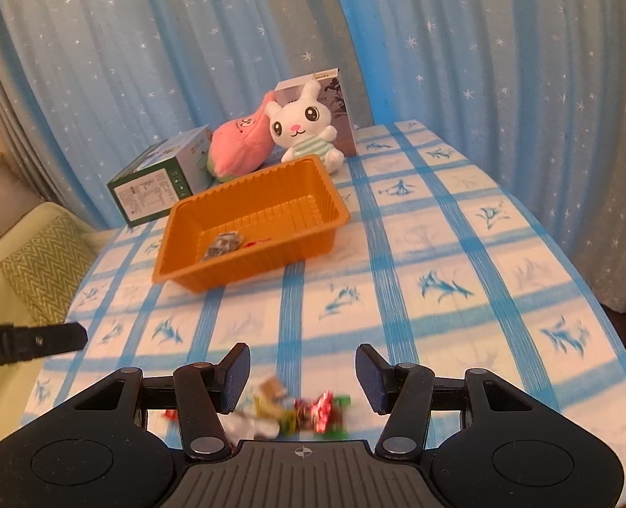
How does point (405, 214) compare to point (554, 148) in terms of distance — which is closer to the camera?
point (405, 214)

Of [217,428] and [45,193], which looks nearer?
[217,428]

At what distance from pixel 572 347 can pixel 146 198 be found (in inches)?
31.23

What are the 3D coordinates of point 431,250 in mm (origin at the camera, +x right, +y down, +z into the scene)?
(151, -6, 401)

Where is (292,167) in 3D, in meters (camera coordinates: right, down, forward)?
(-0.034, -0.147, 0.543)

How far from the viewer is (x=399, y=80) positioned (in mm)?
759

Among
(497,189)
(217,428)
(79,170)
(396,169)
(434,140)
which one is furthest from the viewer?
(79,170)

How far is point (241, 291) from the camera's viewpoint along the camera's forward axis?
43.2cm

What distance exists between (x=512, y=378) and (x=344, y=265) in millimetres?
248

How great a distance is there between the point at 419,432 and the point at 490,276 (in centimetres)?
33.6

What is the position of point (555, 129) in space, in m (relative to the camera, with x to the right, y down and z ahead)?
(0.684, -0.362, 0.690)

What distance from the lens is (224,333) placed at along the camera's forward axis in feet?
1.247

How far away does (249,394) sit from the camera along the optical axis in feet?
0.997

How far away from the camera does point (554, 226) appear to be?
877 mm

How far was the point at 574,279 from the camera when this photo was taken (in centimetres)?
29.3

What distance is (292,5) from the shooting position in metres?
0.618

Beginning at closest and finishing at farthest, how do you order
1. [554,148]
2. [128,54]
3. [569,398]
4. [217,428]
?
[217,428] → [569,398] → [554,148] → [128,54]

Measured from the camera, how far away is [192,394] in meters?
0.074

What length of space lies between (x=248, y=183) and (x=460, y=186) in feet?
1.164

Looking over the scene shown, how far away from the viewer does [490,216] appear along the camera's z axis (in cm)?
42.0

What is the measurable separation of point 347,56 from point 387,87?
0.138 metres

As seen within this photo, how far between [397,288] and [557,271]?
8.02 inches
